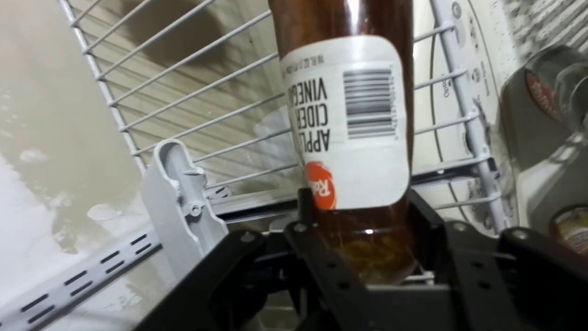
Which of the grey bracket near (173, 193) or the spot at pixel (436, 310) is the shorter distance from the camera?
spot at pixel (436, 310)
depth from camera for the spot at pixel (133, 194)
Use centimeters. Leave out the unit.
35.6
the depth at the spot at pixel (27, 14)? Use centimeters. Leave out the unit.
31.3
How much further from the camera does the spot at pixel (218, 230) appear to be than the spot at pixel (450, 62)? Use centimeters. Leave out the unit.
11.2
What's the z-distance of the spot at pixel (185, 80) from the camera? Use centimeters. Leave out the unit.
45.1
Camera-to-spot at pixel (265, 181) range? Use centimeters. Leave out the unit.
48.5
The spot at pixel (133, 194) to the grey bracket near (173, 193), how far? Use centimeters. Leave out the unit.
10.7
